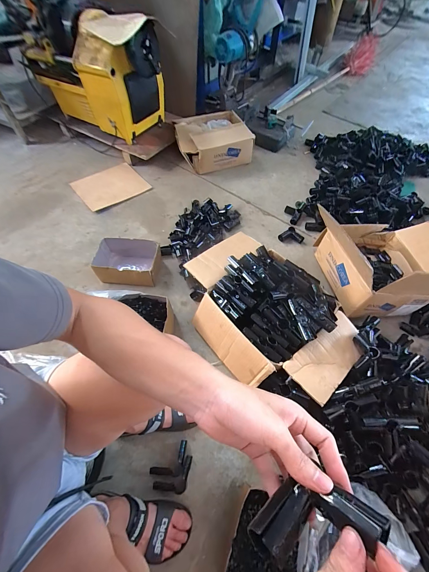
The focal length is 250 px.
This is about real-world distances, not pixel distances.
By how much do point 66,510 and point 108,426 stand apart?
0.497 feet

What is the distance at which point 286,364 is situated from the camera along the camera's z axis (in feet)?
2.120

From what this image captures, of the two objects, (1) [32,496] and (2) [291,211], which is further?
(2) [291,211]

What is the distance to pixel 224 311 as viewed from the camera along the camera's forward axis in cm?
73.0

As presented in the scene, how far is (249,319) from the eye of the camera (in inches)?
27.80

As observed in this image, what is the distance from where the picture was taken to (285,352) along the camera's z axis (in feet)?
2.144

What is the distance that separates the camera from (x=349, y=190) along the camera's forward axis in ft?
3.687

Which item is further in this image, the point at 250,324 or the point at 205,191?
the point at 205,191

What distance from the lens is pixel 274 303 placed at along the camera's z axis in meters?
0.718

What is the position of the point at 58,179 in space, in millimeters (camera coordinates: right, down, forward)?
(-760, -517, 1294)

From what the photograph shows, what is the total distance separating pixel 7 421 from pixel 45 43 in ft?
5.594

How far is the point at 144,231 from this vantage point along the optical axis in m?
1.111

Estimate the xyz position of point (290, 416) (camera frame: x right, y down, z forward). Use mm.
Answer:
(78, 133, 240)

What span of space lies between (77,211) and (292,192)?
3.413 feet

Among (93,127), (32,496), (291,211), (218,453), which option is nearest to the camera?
(32,496)

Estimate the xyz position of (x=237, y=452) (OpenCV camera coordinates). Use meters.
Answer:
(0.063, 0.449, 0.638)

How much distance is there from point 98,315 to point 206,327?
0.498 m

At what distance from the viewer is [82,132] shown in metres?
1.520

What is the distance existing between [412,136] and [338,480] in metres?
2.225

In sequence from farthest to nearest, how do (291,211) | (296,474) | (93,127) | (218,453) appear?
(93,127) → (291,211) → (218,453) → (296,474)

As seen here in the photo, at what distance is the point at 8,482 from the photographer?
0.271 m

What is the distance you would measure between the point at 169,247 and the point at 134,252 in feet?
0.446

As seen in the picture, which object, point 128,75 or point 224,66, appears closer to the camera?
point 128,75
